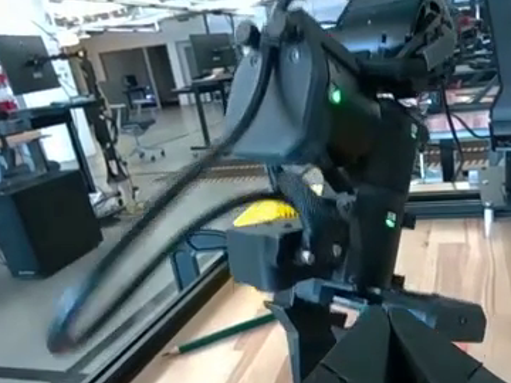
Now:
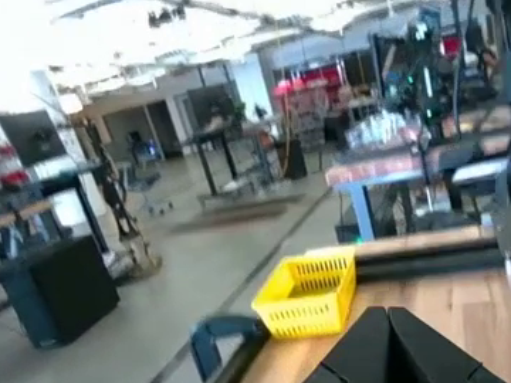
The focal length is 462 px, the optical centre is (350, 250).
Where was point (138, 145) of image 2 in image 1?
[134, 89]
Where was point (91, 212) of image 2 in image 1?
[81, 150]
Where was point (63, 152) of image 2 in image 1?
[56, 84]
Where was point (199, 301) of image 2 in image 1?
hidden
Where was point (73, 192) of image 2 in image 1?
[63, 126]
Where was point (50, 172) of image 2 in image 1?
[41, 102]
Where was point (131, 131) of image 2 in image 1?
[128, 74]
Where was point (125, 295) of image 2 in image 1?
[108, 236]
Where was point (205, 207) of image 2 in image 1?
[197, 158]
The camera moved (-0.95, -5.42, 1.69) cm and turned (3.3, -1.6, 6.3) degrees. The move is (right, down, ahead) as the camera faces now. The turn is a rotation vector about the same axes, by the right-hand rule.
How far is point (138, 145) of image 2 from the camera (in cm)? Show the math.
In image 1: (134, 89)
Lens distortion: small
With the camera's turn undone = (134, 89) rotated by (-3.3, 1.6, -6.3) degrees = (139, 143)
Disparity in y = 143 - 145 = -2 px, too small to triangulate
Depth by eye: about 487.4 cm
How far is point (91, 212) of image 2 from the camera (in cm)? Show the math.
In image 1: (81, 150)
Lens distortion: small
With the camera's turn undone = (81, 150) rotated by (-3.3, 1.6, -6.3) degrees = (93, 207)
Disparity in y = 207 - 212 = -5 px, too small to triangulate
Depth by eye: about 388.2 cm
